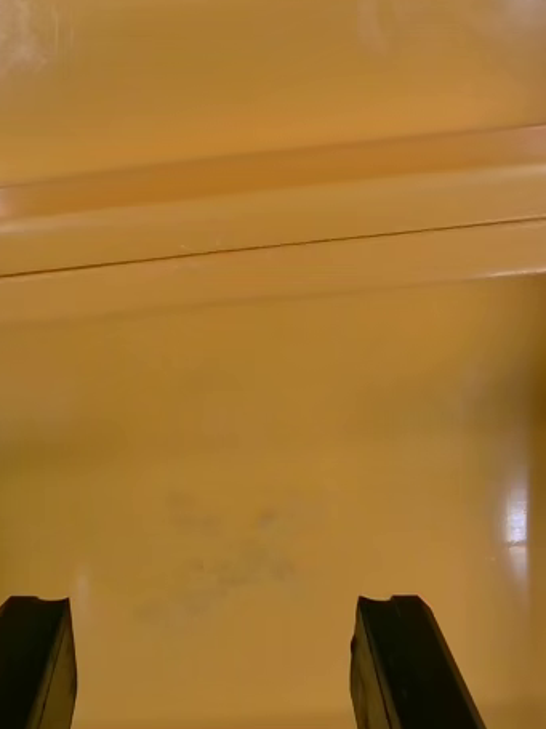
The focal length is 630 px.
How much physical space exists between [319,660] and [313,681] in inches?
0.51

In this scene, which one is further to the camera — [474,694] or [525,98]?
[474,694]

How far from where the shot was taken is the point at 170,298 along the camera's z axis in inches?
6.85

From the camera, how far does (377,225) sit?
0.557ft

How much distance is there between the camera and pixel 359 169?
7.20 inches

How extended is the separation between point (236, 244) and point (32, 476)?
0.513ft

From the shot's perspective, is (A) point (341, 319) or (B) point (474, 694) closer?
(A) point (341, 319)

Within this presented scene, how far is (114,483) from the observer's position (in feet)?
0.884

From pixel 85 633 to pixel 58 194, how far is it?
0.209 metres

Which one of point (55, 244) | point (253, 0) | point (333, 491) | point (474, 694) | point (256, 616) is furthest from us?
point (474, 694)

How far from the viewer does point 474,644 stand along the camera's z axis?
310 millimetres

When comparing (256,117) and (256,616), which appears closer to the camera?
(256,117)

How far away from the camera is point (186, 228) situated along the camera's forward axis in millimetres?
167

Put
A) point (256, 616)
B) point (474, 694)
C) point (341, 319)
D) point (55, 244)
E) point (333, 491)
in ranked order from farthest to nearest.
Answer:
point (474, 694), point (256, 616), point (333, 491), point (341, 319), point (55, 244)

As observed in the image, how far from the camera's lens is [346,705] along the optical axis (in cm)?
32.0

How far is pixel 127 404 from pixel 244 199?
12.0 cm

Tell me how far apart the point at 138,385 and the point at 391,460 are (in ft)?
0.358

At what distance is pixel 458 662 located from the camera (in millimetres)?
315

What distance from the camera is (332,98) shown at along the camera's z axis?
0.708ft

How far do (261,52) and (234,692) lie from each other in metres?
0.285

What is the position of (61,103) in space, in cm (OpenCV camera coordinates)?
(-7.5, -9.2, 21.1)

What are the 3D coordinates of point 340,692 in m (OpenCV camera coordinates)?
(0.031, 0.156, 0.318)

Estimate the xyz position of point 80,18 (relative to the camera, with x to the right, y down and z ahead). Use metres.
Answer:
(-0.065, -0.118, 0.201)
